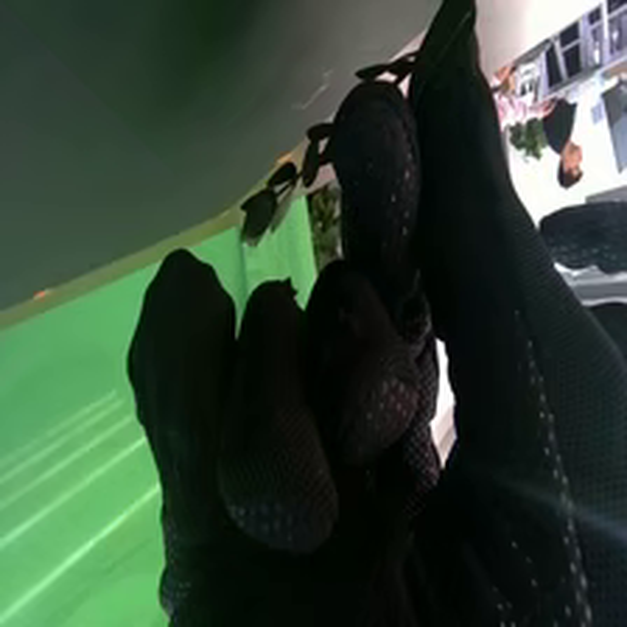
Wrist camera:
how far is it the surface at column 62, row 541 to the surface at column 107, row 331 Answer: About 363 millimeters apart.
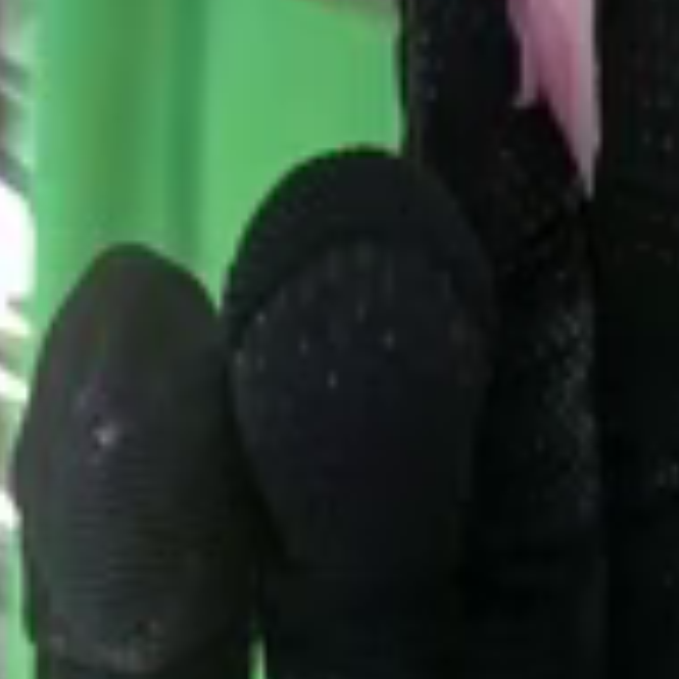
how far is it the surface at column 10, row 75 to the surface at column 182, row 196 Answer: About 1963 millimeters apart.
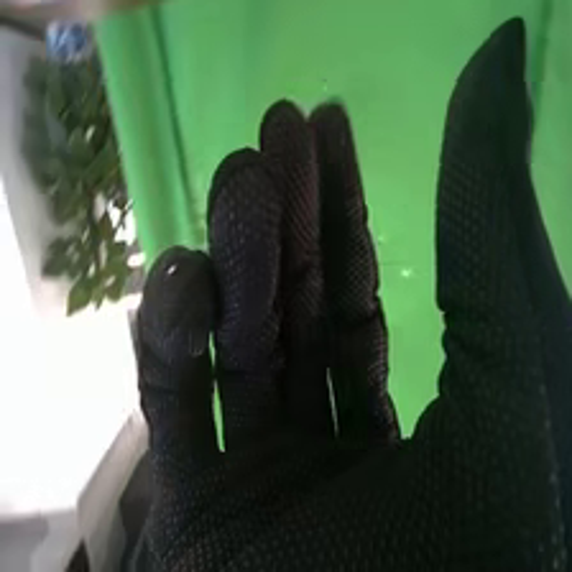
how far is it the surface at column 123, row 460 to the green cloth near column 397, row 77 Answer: About 3638 millimeters apart.
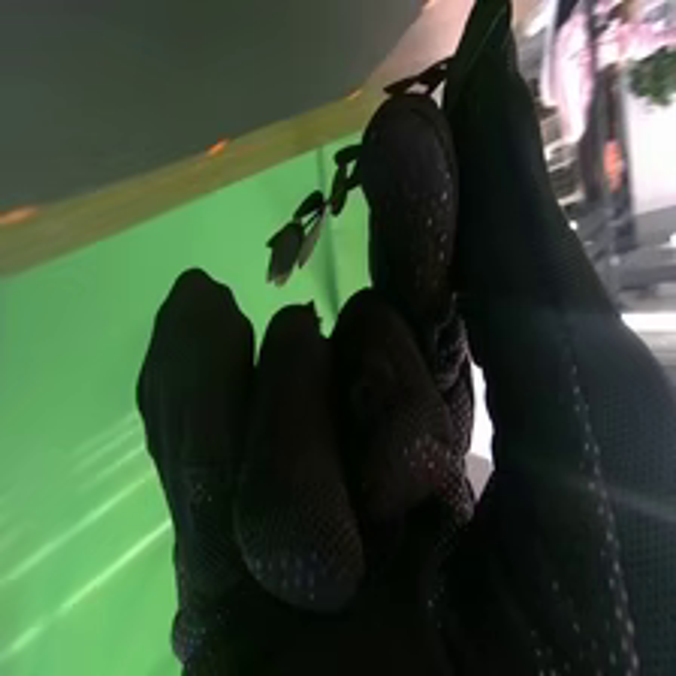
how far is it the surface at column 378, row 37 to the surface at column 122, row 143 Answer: About 208 millimeters apart.
